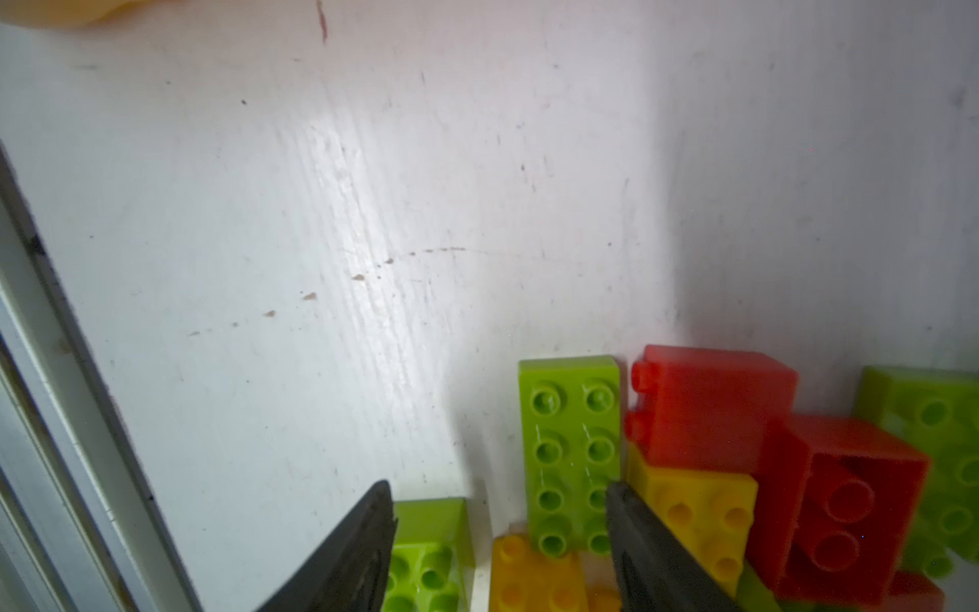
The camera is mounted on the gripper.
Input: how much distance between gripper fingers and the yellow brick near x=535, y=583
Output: About 43 millimetres
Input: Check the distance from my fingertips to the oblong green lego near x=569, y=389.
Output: About 38 millimetres
